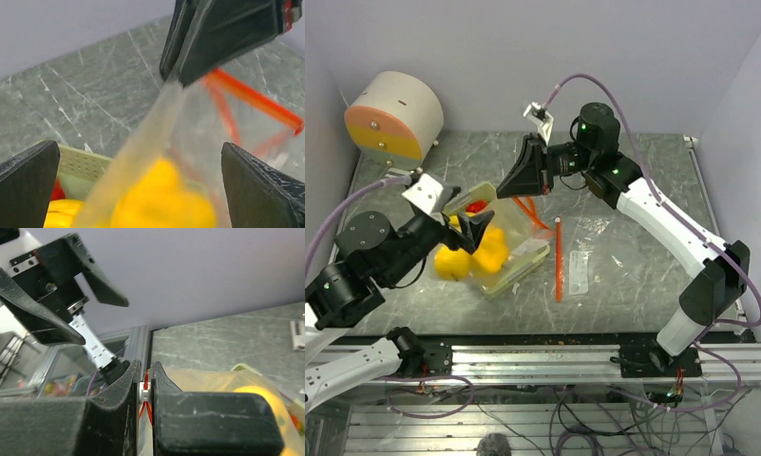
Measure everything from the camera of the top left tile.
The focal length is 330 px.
How distant is the tray located at (84, 161) from the gripper fingertips? Give it in millimetres. Roughly is fine. Return JSON.
Answer: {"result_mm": 417}
